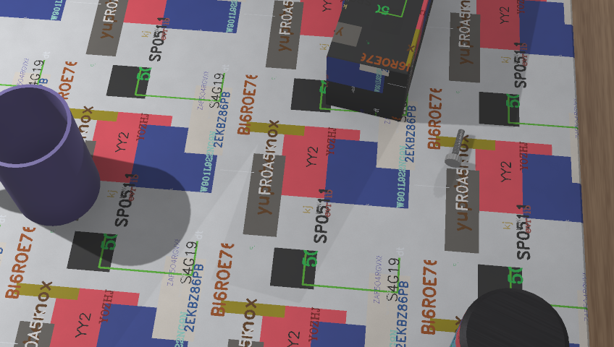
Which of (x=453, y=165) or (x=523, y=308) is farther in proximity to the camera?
(x=453, y=165)

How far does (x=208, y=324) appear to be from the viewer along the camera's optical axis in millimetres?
733

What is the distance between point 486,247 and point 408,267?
0.069 m

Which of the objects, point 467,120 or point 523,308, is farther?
point 467,120

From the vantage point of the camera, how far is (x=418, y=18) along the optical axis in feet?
2.545

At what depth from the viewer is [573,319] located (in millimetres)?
733

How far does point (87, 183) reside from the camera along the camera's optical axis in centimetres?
75.5

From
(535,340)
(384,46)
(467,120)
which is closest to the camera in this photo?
(535,340)

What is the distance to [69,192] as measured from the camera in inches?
29.06

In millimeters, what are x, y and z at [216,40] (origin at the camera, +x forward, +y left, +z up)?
(861, 85, 126)

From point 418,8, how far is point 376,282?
237 mm

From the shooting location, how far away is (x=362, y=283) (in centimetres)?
74.8

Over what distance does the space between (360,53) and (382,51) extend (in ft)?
0.062

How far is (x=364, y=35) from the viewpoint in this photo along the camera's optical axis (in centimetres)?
76.8

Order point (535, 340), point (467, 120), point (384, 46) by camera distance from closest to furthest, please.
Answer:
point (535, 340)
point (384, 46)
point (467, 120)

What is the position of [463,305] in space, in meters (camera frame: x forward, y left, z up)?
(0.739, -0.127, -0.107)

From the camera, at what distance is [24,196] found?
0.725 meters

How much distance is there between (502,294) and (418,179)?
18.6cm

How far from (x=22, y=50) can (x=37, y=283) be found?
23.7 centimetres

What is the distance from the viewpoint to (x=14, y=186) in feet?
2.330

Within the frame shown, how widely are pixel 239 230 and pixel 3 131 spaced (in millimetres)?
209

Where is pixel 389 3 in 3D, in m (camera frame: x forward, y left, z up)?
(0.783, -0.071, 0.147)
